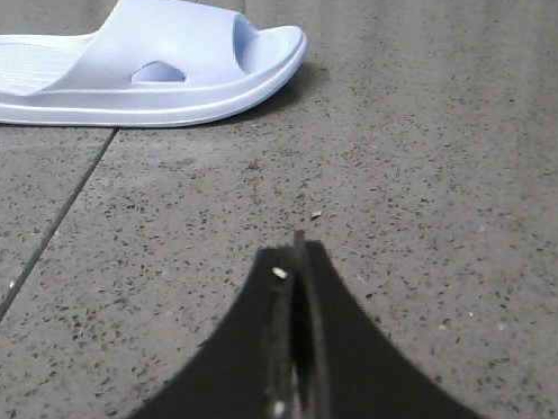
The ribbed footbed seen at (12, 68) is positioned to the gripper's left.
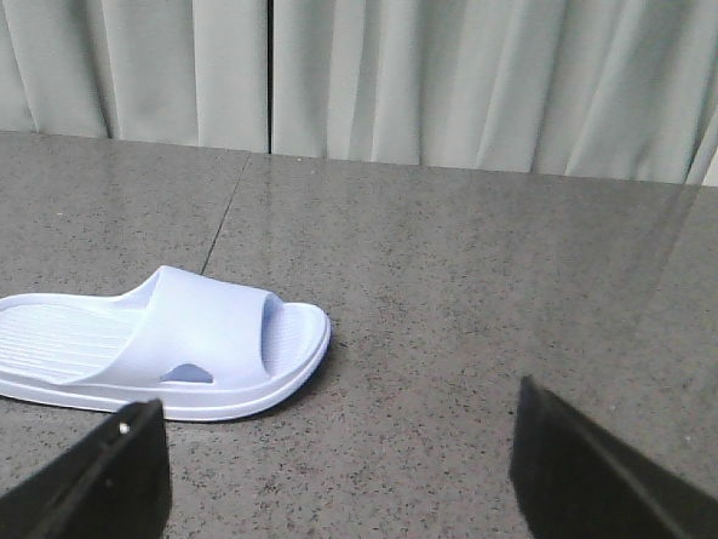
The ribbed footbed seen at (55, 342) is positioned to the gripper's left.
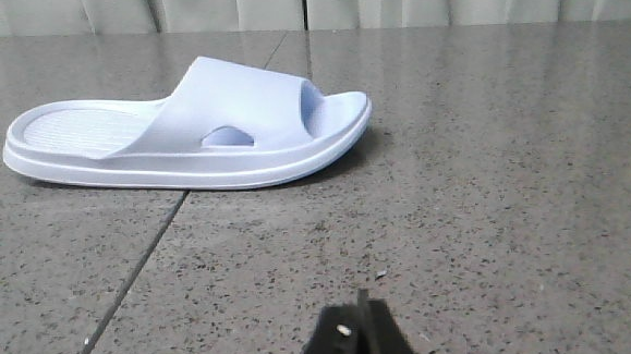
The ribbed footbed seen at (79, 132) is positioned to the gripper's left.
